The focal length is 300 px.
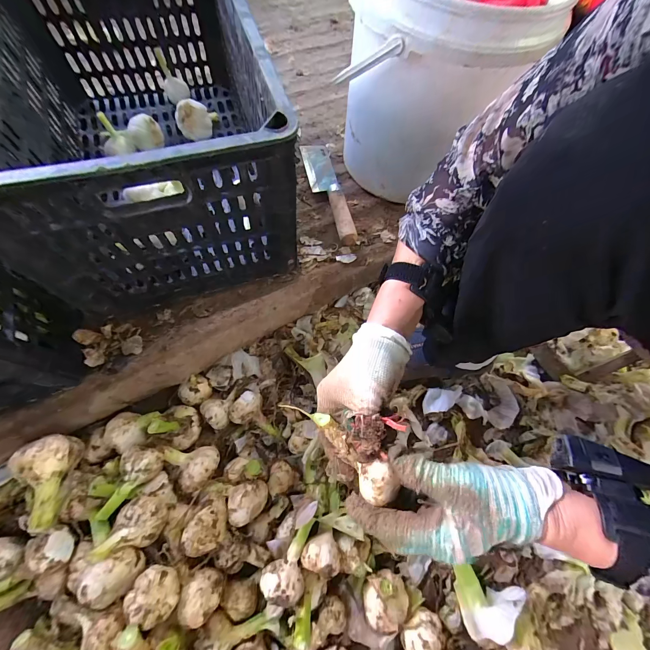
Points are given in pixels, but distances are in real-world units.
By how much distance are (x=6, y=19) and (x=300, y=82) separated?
0.51m

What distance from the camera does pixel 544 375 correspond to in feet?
1.68

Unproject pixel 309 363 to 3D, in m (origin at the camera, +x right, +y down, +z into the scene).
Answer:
(-0.025, 0.062, 0.470)

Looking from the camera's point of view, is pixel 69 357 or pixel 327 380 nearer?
pixel 327 380

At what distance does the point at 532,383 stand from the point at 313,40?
101.9cm

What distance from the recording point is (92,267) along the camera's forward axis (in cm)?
33.3

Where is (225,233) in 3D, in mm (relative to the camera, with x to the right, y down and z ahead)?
(-120, -110, 356)

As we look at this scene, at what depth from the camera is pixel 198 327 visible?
43.0 centimetres

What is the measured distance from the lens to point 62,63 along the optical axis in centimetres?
48.1

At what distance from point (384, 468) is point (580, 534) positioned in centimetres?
14.0

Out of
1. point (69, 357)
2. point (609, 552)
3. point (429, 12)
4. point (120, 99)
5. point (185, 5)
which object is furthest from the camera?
point (120, 99)

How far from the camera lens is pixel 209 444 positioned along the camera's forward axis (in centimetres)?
45.1

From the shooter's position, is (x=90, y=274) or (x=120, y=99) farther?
(x=120, y=99)

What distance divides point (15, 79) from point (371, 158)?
1.591ft

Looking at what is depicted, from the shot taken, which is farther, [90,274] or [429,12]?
[90,274]

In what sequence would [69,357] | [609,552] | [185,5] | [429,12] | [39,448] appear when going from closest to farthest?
[609,552] < [429,12] < [39,448] < [69,357] < [185,5]

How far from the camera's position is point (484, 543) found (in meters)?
0.22

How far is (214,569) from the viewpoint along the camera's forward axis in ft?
1.16

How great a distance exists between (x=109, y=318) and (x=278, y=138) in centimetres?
34.9

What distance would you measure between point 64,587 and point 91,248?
392 mm

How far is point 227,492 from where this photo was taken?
380mm

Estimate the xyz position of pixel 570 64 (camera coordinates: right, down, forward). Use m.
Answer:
(0.148, -0.157, 0.179)

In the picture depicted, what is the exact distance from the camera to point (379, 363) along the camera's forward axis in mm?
266
